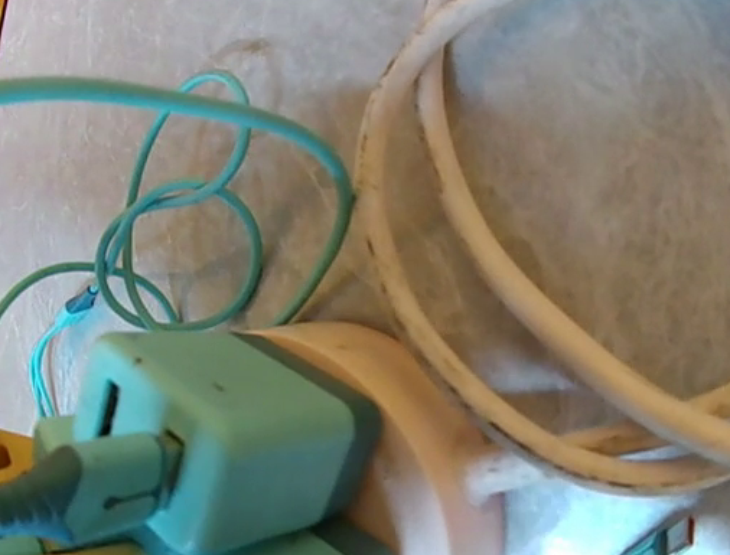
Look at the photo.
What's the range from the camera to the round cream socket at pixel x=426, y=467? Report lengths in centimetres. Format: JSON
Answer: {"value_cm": 10.9}
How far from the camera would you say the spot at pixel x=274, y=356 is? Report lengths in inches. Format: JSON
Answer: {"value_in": 4.5}
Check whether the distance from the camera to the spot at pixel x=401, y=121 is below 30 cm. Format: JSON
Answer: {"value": true}
